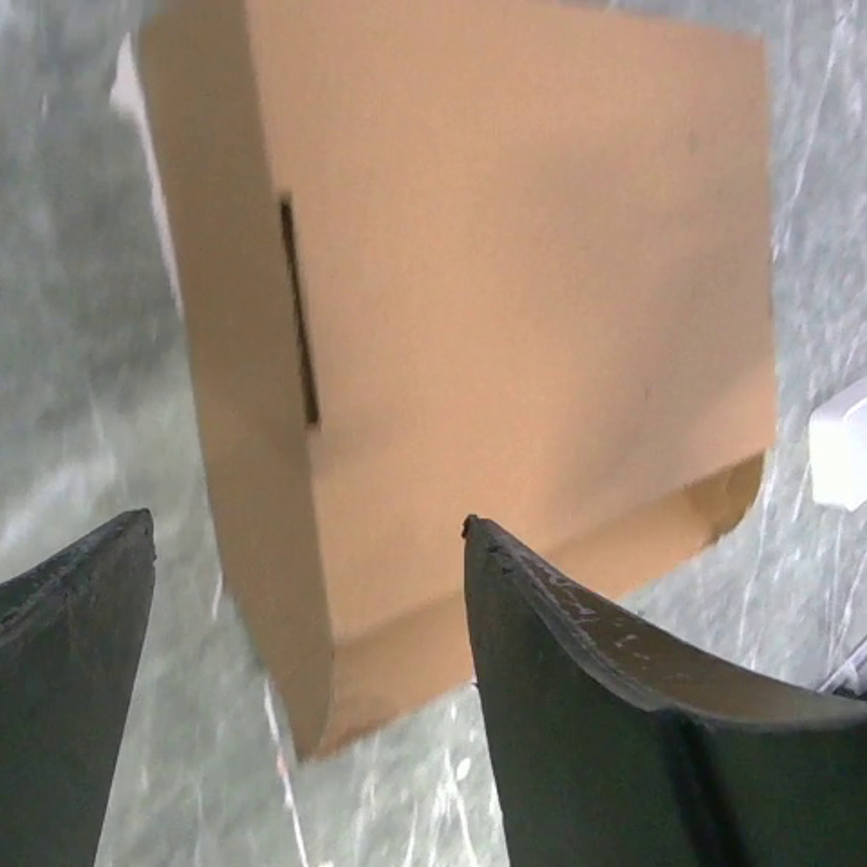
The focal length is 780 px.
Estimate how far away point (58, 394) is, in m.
0.23
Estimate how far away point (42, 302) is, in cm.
22.2
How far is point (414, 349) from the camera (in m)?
0.22
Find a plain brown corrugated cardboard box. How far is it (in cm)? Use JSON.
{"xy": [508, 145], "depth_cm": 24.1}
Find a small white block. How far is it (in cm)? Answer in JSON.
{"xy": [860, 419], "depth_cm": 52.6}
